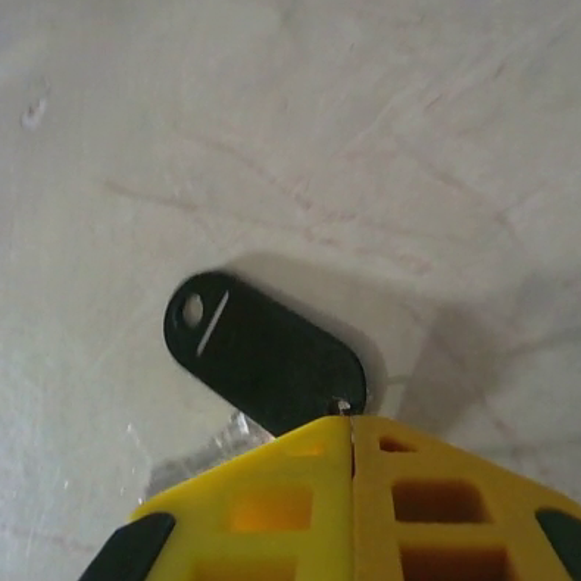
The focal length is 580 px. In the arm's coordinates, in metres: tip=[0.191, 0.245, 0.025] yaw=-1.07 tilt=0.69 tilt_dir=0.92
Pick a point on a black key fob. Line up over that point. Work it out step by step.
Black key fob: at (259, 352)
Spot straight below the gripper: (379, 433)
Error right in the picture ≈ -0.024 m
Error up in the picture ≈ 0.014 m
Picture right, in the arm's axes = (cos(yaw), sin(yaw)) = (cos(-1.07), sin(-1.07)) = (0.480, -0.877)
Picture up, in the arm's axes = (-sin(yaw), cos(yaw)) = (0.877, 0.480)
Move = error right × picture right + error up × picture up = -0.024 × (0.480, -0.877) + 0.014 × (0.877, 0.480) = (0.001, 0.028) m
Goal = tip + move = (0.191, 0.245) + (0.001, 0.028) = (0.192, 0.273) m
Length of the move = √(0.001² + 0.028²) = 0.028 m
Lined up before moving (within 0.02 m)? 0.028 ≥ 0.02, so no
